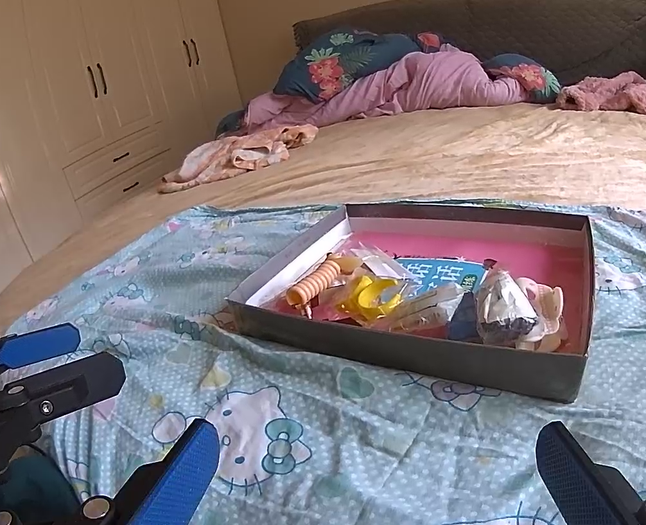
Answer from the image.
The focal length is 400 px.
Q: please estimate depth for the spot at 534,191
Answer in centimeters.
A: 52.1 cm from the camera.
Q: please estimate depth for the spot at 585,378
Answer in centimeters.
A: 21.6 cm from the camera.
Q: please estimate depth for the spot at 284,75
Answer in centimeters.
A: 147.9 cm from the camera.
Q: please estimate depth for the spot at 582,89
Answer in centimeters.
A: 113.7 cm from the camera.
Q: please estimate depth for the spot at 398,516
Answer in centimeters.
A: 17.4 cm from the camera.
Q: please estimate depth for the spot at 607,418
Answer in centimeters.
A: 18.1 cm from the camera.
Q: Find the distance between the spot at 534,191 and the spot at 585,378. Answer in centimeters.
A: Roughly 38.2 cm.
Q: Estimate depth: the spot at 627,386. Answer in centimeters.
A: Around 19.4 cm.
